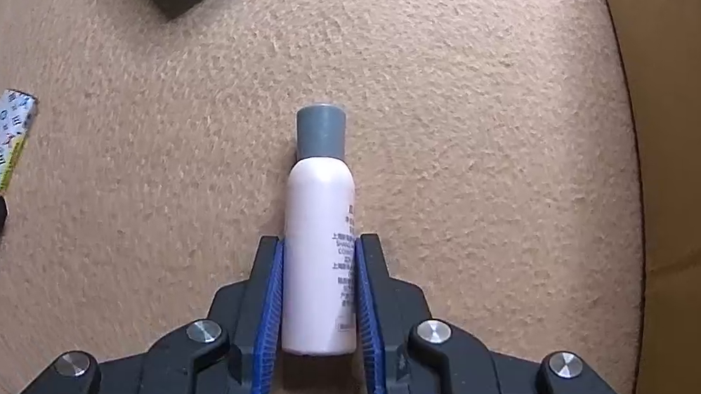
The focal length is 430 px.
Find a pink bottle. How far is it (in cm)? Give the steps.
Pixel: (319, 246)
Endpoints: (284, 230), (355, 230)
Size in pixels = 355 - 284 = 71 px
Physical size ≈ 1.9 cm
Depth = focal length · physical size / size in pixels = 430 · 1.9 / 71 = 11.5 cm
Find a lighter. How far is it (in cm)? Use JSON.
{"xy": [3, 142], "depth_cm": 15.0}
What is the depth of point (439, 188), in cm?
13.1
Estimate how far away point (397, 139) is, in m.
0.139
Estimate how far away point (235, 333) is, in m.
0.080
